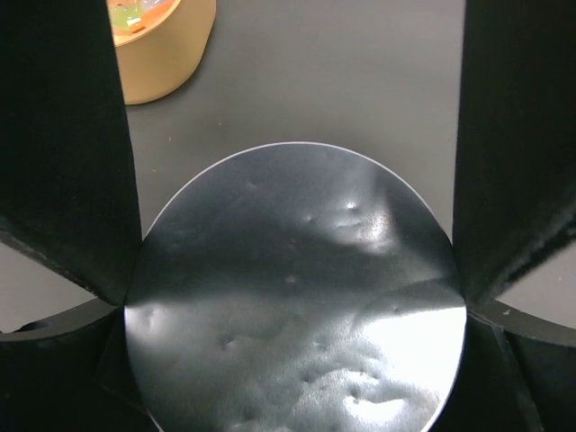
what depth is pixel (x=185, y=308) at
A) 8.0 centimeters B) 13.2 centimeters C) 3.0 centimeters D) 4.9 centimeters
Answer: A
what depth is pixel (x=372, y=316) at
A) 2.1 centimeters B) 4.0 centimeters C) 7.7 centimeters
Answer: C
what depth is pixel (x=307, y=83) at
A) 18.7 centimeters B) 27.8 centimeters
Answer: A
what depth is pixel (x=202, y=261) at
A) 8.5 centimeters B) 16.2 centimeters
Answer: A
